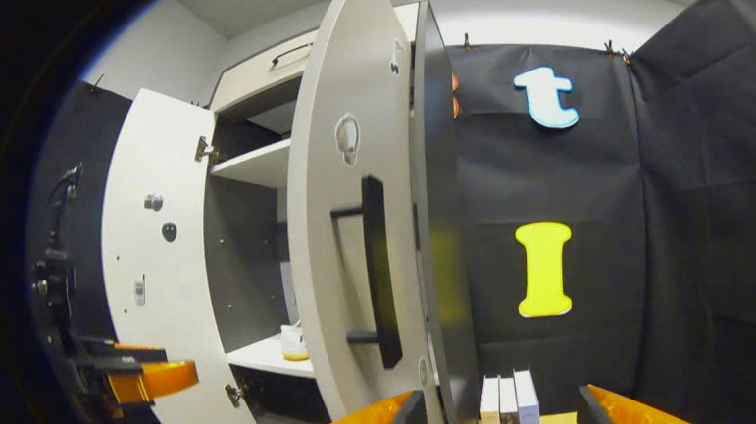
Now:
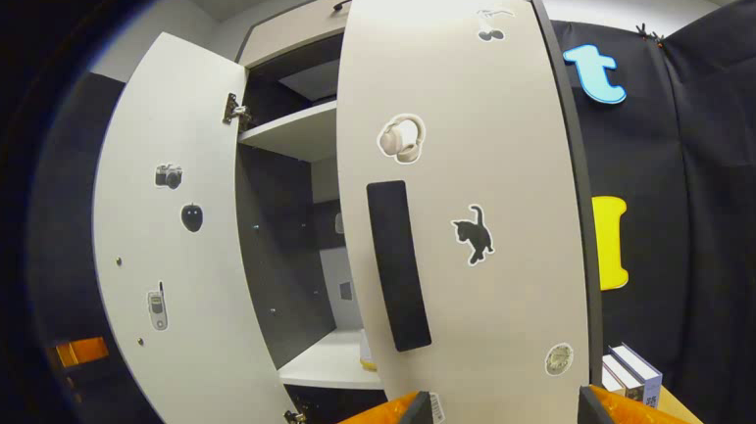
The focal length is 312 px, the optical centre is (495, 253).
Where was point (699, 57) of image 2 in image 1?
[661, 70]
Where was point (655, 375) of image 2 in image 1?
[535, 403]
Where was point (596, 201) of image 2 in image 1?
[531, 227]
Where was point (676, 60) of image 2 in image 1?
[641, 76]
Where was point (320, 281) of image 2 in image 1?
[278, 288]
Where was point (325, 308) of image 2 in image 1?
[281, 311]
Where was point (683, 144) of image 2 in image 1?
[644, 166]
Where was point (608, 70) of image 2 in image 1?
[562, 92]
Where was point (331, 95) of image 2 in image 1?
[295, 130]
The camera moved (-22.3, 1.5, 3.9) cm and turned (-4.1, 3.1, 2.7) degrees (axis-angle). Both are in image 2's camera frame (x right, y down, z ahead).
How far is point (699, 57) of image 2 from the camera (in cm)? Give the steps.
Same point in image 1: (661, 70)
Lens distortion: too large to triangulate
Depth ≈ 67.0 cm
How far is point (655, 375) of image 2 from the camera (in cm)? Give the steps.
Same point in image 1: (535, 403)
Lens distortion: too large to triangulate
Depth ≈ 44.5 cm
